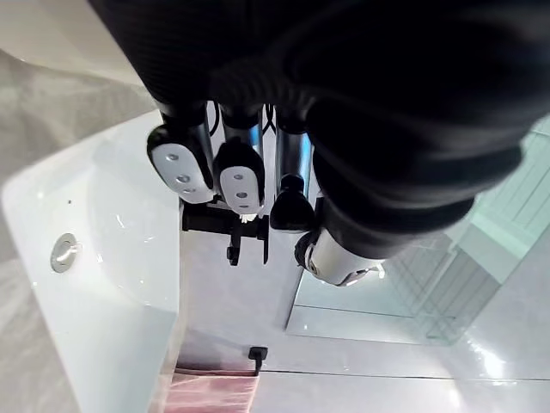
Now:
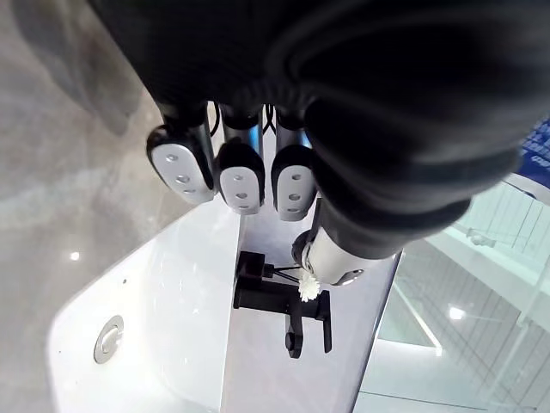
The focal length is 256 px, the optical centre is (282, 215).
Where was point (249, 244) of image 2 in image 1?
hidden
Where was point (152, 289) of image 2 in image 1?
[99, 212]
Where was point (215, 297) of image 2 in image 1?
[161, 219]
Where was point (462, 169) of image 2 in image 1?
on the gripper
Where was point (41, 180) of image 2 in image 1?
out of view
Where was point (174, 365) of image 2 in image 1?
[130, 276]
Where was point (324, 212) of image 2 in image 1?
on the gripper
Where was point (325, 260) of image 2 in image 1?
on the gripper
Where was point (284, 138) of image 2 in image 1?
on the gripper
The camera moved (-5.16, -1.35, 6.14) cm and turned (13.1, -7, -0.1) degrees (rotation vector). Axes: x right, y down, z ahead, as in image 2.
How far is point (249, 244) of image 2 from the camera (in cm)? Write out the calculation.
In image 1: hidden, so can't triangulate
Depth ≈ 48.3 cm
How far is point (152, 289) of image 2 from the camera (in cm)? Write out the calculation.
In image 1: (99, 212)
Lens distortion: small
With the camera's turn undone = (99, 212) rotated by (-13.1, 7, 0.1) degrees = (139, 269)
Shift in y = 269 − 289 = -20 px
Pixels from centre = 269 − 215 = 54 px
Depth = (focal length × move down − pixels from centre × move ahead) / shift = (256 × (-1.35) − 54 × 6.14) / (-20) = (-345.6 − 331.56) / (-20) = -677.16 / (-20) = 33.9 cm
